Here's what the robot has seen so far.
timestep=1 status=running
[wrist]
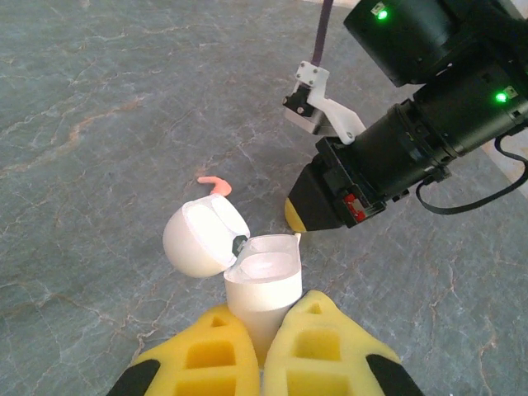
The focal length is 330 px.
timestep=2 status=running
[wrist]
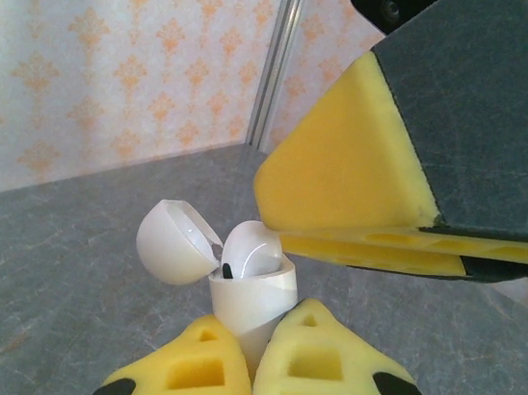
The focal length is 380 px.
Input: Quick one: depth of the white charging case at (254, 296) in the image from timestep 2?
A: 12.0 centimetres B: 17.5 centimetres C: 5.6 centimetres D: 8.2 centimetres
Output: D
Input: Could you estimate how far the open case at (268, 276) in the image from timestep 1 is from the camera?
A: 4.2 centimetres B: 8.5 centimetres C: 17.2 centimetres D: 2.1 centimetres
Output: B
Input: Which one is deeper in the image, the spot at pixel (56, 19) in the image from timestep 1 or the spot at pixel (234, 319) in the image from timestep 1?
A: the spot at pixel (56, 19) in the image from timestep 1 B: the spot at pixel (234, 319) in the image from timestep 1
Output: A
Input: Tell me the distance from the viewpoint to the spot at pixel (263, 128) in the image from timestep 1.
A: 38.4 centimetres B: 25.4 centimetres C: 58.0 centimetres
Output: A
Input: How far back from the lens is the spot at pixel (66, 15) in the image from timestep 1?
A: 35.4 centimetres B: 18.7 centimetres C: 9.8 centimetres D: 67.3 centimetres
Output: A
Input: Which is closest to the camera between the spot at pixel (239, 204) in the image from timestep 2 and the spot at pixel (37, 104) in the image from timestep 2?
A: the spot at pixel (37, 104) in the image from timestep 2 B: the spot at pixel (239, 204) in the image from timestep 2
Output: A
